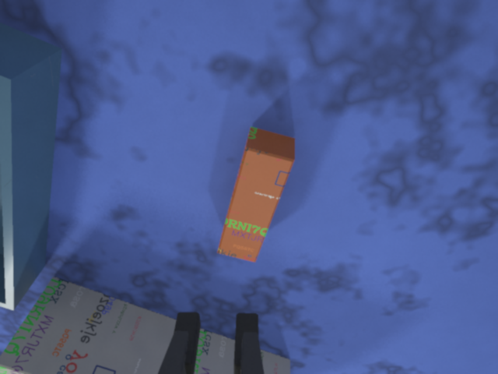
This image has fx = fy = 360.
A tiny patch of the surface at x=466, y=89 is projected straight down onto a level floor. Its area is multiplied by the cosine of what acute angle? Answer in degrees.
0 degrees

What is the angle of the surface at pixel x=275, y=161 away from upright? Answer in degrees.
88 degrees

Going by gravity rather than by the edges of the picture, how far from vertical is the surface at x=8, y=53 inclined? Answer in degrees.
0 degrees

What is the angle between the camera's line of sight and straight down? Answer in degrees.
38 degrees

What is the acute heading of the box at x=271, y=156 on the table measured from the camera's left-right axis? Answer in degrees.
77 degrees

